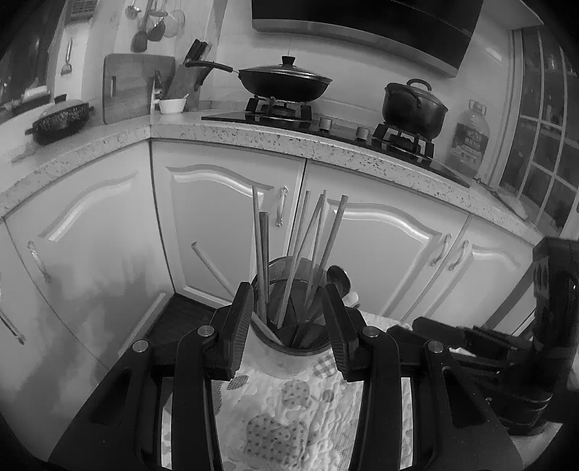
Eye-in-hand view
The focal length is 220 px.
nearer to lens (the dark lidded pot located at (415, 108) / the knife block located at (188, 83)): the dark lidded pot
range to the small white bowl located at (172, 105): 65.2 cm
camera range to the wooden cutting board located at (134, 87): 55.6 cm
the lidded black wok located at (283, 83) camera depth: 54.9 cm
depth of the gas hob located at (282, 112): 65.8 cm
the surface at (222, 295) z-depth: 80.3 cm
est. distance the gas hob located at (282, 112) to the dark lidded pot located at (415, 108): 42.5 cm
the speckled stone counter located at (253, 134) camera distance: 43.6 cm
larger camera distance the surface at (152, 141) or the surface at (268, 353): the surface at (152, 141)
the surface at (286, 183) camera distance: 50.5 cm
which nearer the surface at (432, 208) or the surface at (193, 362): the surface at (193, 362)
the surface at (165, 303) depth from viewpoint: 81.0 cm
